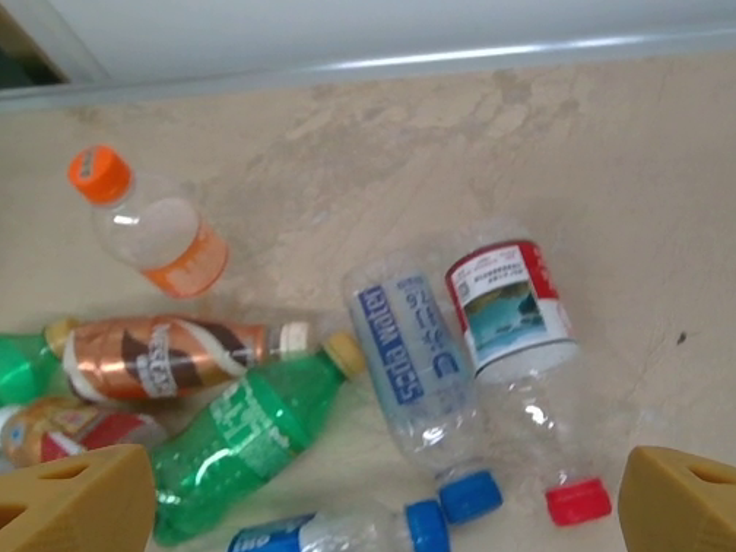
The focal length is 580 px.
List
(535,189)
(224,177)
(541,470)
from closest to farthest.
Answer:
(541,470) → (535,189) → (224,177)

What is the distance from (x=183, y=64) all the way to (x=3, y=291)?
34.2 cm

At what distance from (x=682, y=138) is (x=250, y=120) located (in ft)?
1.233

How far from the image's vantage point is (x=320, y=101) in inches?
21.28

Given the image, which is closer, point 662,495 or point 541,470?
point 662,495

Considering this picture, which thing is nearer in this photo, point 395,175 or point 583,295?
point 583,295

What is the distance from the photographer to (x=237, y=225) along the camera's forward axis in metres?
0.492

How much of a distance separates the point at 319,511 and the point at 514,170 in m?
0.283

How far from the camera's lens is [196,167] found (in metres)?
0.541

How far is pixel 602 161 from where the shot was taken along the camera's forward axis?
0.426 metres

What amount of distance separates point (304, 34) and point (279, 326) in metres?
0.378

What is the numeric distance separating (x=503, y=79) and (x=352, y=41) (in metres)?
0.203

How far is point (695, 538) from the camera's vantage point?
72 millimetres

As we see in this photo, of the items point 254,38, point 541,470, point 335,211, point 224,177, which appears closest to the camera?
point 541,470

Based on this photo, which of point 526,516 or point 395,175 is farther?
point 395,175

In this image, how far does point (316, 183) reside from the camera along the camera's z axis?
1.612ft

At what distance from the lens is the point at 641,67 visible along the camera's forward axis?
0.459m

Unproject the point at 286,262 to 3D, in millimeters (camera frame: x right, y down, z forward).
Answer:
(-64, -11, 458)

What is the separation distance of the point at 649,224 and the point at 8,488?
40.2 centimetres

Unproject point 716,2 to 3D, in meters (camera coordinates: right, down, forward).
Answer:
(0.315, -0.248, 0.504)

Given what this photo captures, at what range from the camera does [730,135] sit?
1.338 ft

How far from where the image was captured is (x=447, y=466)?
0.314 m

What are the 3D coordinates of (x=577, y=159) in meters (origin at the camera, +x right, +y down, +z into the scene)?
(0.160, -0.089, 0.433)
